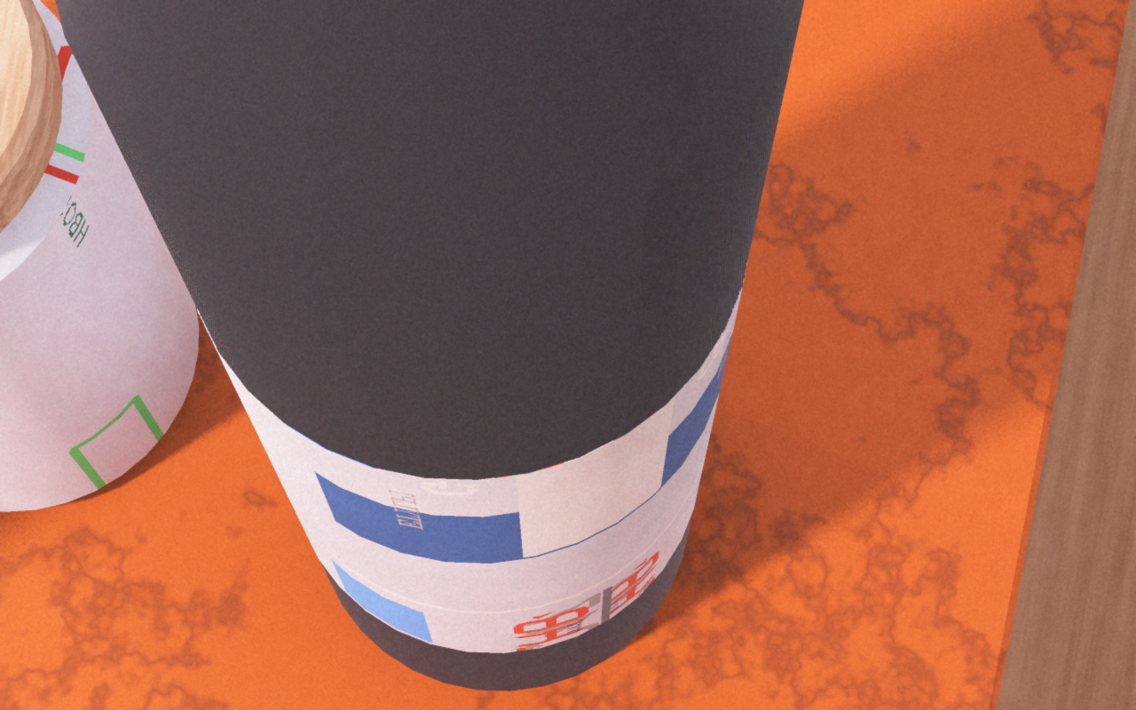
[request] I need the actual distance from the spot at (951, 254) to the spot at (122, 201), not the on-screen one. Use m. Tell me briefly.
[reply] Roughly 0.205 m.
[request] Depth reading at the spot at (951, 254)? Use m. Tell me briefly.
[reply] Somewhere near 0.445 m.
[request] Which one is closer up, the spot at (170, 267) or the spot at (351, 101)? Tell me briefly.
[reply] The spot at (351, 101), by the look of it.
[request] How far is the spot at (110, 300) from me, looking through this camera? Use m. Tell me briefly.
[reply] Its depth is about 0.361 m.
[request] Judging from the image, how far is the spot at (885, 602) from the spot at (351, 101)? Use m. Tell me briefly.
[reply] I'd say 0.266 m.
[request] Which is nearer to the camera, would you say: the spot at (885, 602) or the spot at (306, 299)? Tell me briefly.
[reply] The spot at (306, 299), it seems.
